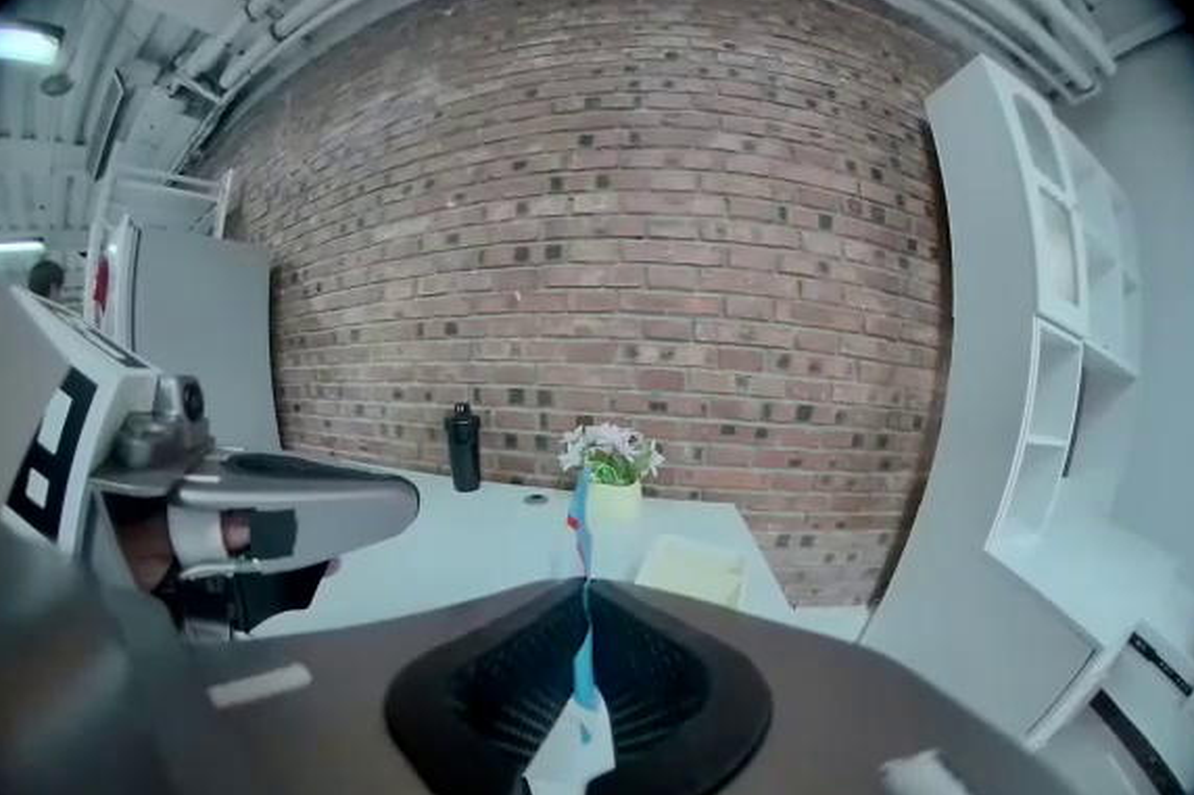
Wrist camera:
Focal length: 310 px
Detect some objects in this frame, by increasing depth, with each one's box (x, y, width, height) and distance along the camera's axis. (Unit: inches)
pale yellow tray: [637, 534, 110, 77]; 13.5 in
potted flower plant: [559, 424, 105, 102]; 24.6 in
black bottle: [445, 403, 35, 89]; 27.3 in

